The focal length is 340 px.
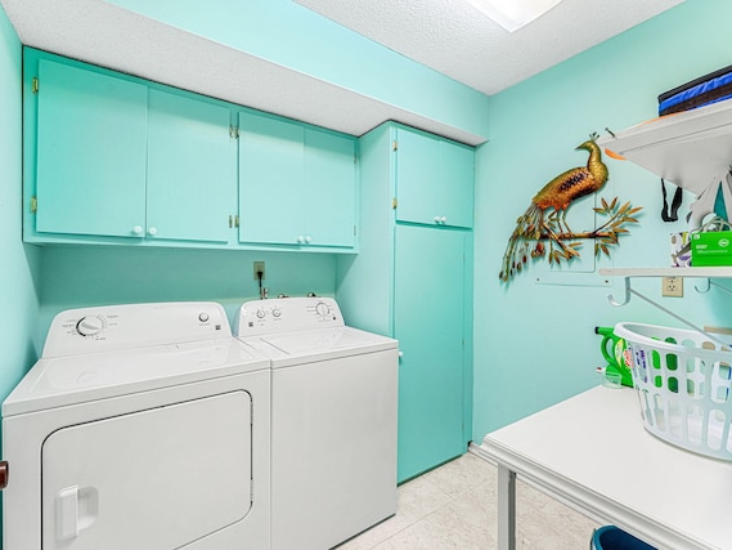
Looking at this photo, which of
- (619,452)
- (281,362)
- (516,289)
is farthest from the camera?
(516,289)

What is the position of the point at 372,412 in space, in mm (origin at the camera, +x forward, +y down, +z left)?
(1789, 730, -34)

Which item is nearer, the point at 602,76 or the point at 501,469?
the point at 501,469

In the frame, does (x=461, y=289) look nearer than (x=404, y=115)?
No

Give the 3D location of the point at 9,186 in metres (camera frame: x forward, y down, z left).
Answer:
(1.25, -0.33, 1.33)

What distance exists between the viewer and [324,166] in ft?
7.15

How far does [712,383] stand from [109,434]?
1.84 m

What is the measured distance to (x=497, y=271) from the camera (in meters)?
2.36

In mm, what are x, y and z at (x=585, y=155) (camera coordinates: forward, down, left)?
(1909, -676, -1242)

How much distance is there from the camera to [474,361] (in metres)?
2.52

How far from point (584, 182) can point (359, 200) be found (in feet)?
4.39

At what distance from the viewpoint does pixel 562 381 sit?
6.60ft

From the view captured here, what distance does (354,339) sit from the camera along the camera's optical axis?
1909 mm

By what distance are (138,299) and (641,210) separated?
2671 mm

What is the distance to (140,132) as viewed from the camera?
1.60m

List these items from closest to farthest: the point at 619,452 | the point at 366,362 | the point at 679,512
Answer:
the point at 679,512 < the point at 619,452 < the point at 366,362

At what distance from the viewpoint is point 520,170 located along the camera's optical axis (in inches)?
87.1

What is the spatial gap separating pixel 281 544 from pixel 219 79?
2.17 m

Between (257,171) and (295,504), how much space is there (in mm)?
1705

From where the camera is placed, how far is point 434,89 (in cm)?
207

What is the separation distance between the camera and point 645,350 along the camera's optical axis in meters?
0.99

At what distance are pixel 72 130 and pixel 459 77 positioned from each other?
82.7 inches

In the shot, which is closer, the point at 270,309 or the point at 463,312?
the point at 270,309
